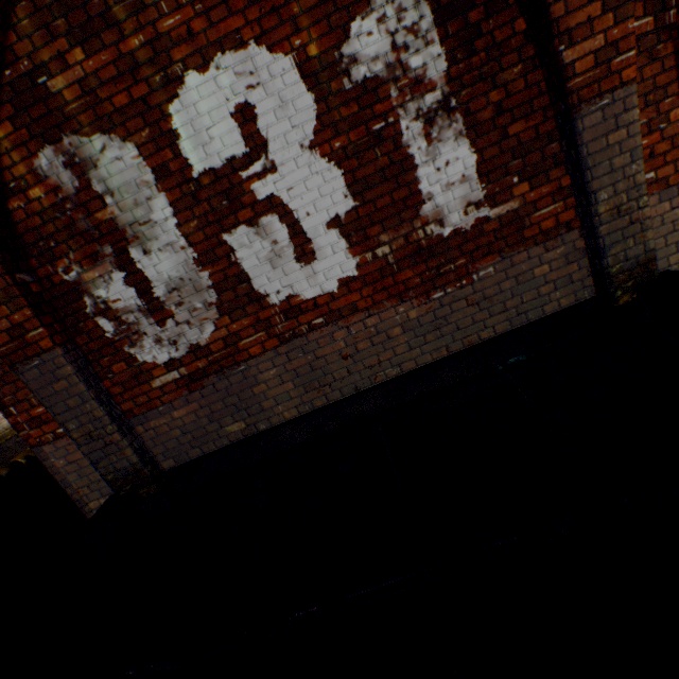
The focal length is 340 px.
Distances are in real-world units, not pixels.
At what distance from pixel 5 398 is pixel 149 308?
63.9 inches

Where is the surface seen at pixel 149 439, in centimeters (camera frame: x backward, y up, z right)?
(-344, -102, -193)

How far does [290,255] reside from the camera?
9.71ft

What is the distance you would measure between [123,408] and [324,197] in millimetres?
2775

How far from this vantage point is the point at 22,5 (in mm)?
2414

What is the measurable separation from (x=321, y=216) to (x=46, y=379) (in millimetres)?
2824

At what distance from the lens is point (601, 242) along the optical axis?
2.81 m

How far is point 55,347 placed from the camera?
292 cm

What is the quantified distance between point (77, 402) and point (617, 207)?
16.2 feet

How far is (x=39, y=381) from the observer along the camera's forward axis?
3016 mm

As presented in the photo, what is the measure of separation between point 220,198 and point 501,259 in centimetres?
248

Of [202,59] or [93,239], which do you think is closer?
[202,59]

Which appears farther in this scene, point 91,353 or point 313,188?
point 91,353

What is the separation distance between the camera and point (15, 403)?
3.18 metres

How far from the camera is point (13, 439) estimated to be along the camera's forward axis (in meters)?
11.5

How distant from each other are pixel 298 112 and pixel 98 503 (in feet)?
13.8

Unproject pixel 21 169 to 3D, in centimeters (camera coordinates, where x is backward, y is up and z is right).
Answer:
(-271, 136, -254)

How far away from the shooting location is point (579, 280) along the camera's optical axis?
309cm

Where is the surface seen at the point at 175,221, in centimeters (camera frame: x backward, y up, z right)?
(-285, 99, -138)

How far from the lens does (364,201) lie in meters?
2.85
